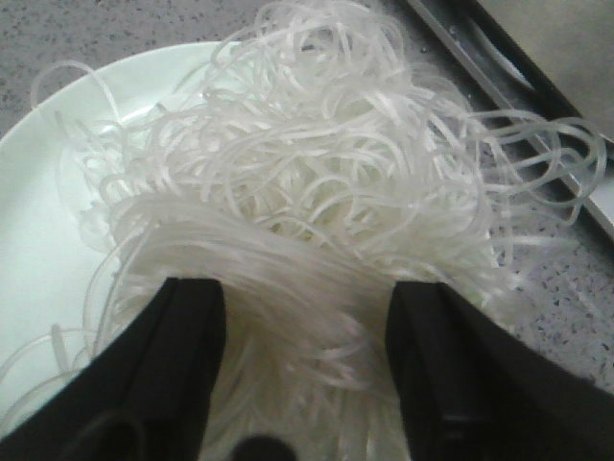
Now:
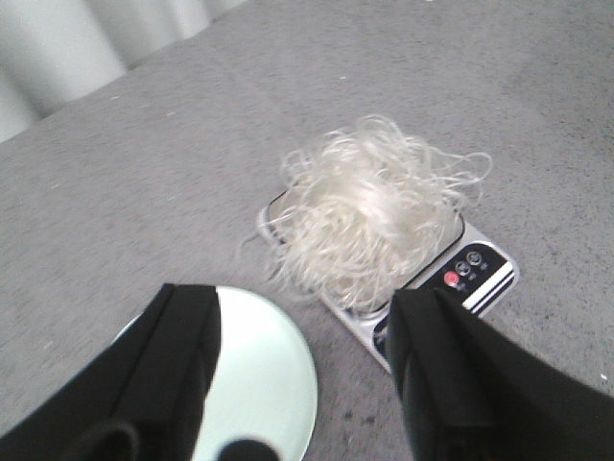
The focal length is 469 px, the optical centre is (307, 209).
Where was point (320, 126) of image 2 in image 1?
out of view
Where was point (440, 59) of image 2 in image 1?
out of view
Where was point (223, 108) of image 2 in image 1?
out of view
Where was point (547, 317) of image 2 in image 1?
out of view
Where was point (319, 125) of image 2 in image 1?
out of view
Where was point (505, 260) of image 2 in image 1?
out of view
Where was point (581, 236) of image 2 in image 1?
out of view
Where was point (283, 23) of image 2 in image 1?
out of view
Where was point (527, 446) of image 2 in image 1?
on the gripper
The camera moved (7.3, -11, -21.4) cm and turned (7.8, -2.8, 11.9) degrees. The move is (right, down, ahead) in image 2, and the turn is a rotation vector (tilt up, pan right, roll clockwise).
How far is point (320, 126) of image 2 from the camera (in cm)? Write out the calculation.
Match in image 1: out of view, so can't triangulate
Estimated depth ≈ 53.3 cm
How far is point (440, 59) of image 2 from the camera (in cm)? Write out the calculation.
Match in image 1: out of view, so can't triangulate
Estimated depth ≈ 57.4 cm
